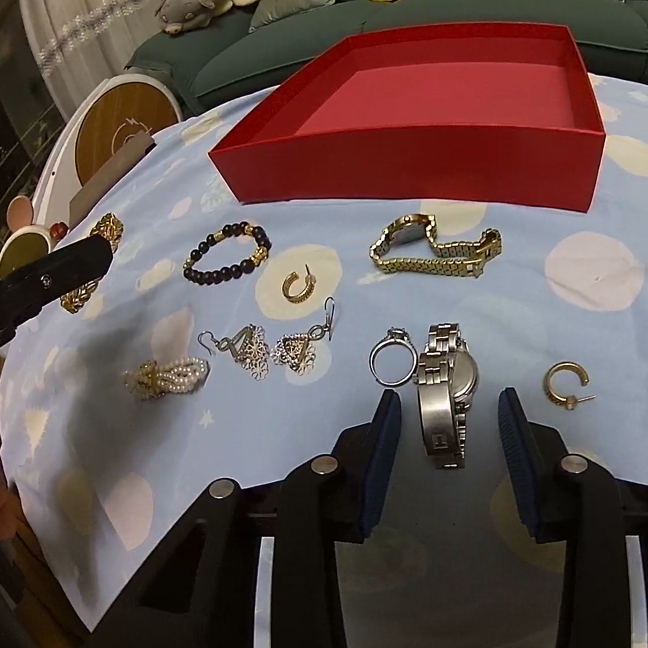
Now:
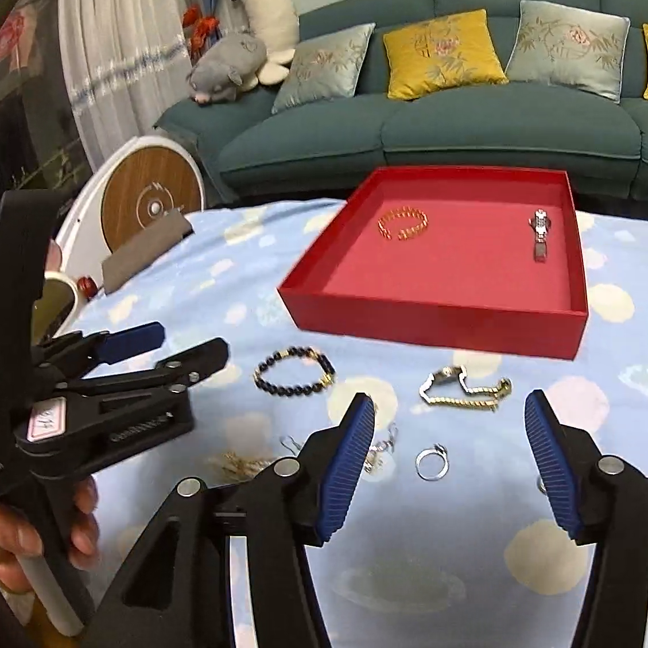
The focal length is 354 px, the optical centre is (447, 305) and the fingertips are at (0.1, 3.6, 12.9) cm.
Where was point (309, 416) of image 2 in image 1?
[236, 304]
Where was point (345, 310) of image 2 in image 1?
[288, 160]
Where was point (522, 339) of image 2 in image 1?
[515, 181]
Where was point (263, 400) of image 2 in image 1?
[191, 293]
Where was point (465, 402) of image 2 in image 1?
[433, 264]
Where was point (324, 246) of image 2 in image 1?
[274, 108]
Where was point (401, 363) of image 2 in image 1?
[351, 221]
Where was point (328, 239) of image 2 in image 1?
[280, 101]
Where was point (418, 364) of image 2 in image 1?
[372, 219]
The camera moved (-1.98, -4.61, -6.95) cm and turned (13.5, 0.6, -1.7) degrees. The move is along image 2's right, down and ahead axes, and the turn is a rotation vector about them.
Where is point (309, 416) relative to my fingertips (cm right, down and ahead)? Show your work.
Same point in image 1: (236, 304)
Lens distortion: too large to triangulate
Estimated depth: about 23.6 cm
Right of the camera: about -10.1 cm
Down from the camera: about 8.2 cm
From the fingertips = (right, down, depth) - fingertips = (-10.1, 8.2, 23.6) - (0.1, 3.6, 12.9) = (-10.2, 4.6, 10.7) cm
If I closed now, would that point be between the fingertips? no
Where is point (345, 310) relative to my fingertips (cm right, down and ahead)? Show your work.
Same point in image 1: (288, 160)
Lens distortion: too large to triangulate
Estimated depth: about 26.3 cm
Right of the camera: about -7.8 cm
Down from the camera: about 0.4 cm
From the fingertips = (right, down, depth) - fingertips = (-7.8, 0.4, 26.3) - (0.1, 3.6, 12.9) = (-7.9, -3.2, 13.4) cm
If I closed now, would that point be between the fingertips? no
